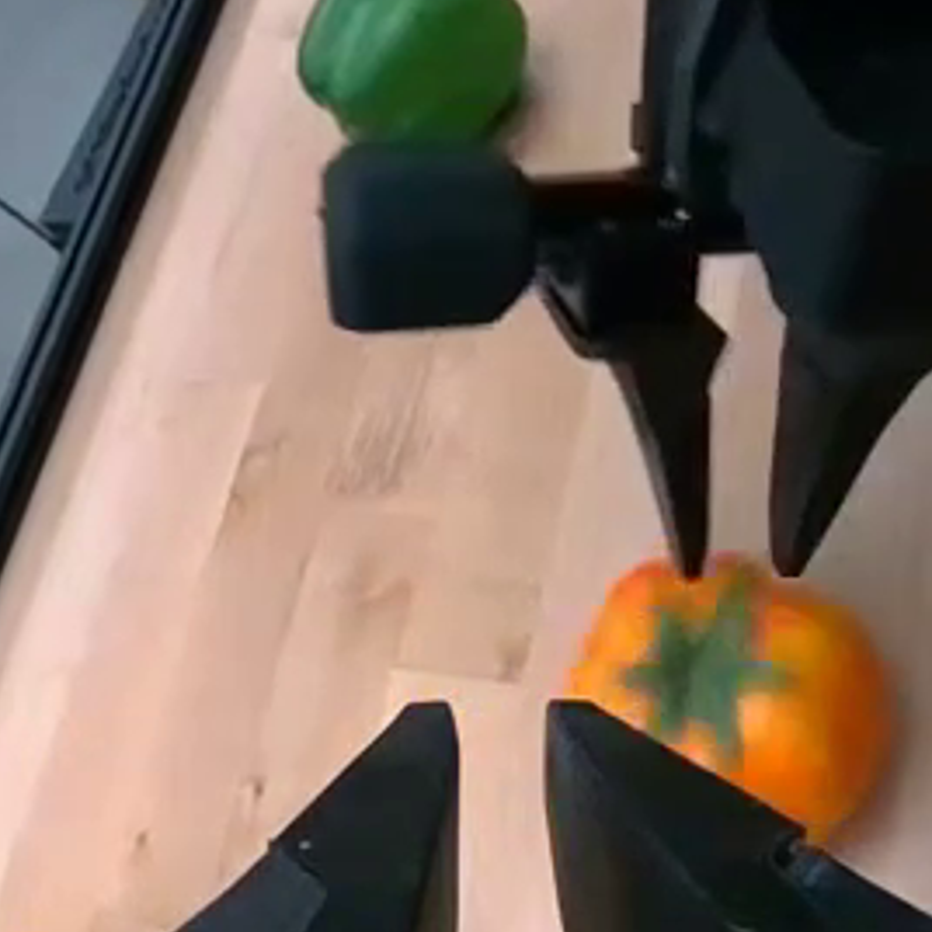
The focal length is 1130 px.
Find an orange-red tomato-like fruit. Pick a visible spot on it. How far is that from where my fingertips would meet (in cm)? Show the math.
Where the fingertips would meet: pixel (495, 771), depth ≈ 11.0 cm
Orange-red tomato-like fruit: pixel (725, 662), depth ≈ 26.9 cm
Ahead = object depth - fingertip depth = 26.9 - 11.0 = 15.9 cm
Right of the fingertips ≈ 7.0 cm
Down from the fingertips ≈ 0.2 cm
Distance = √(ahead² + right² + down²) = √(15.9² + 7.0² + 0.2²) = 17.4 cm
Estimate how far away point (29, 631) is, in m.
0.48
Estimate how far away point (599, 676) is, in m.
0.29
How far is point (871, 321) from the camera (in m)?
0.17
